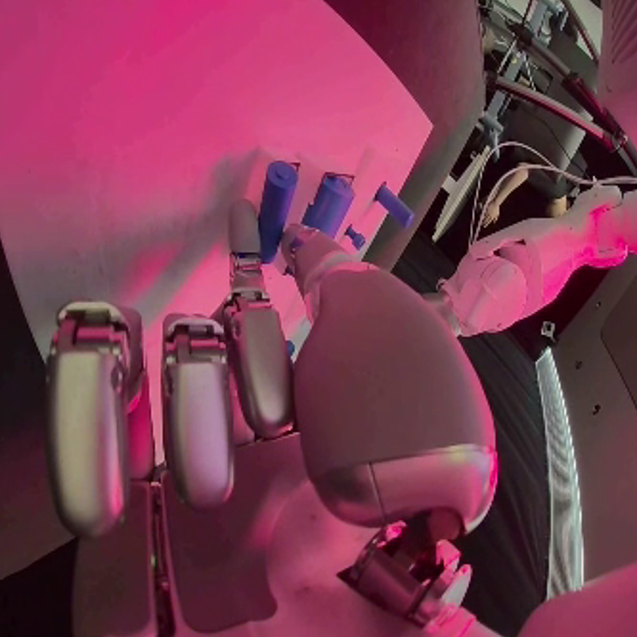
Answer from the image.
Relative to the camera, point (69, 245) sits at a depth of 6.7 centimetres.
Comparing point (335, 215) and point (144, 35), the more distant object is point (335, 215).
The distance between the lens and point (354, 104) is 14.6 centimetres.
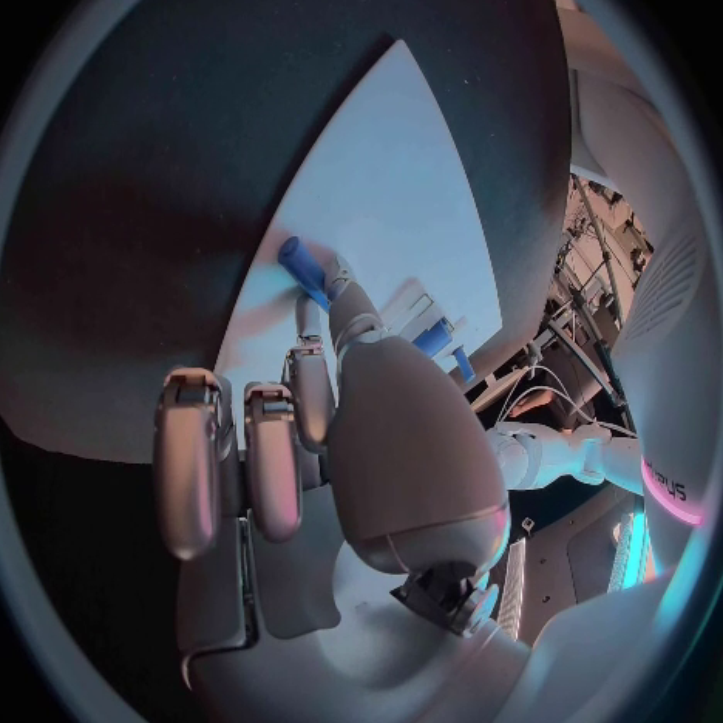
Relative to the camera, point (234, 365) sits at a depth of 15.2 centimetres.
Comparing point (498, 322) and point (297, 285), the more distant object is point (498, 322).
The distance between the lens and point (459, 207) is 12.5 centimetres.
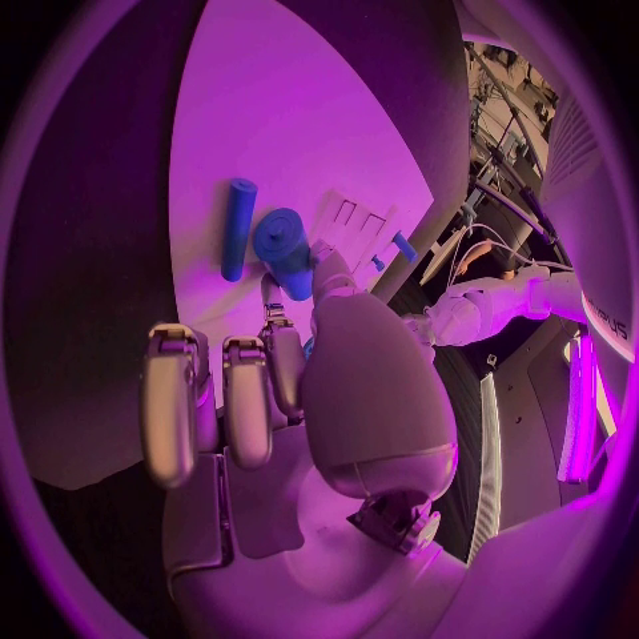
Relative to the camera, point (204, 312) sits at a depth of 12.9 centimetres.
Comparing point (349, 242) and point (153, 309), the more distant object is point (349, 242).
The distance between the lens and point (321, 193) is 12.4 centimetres.
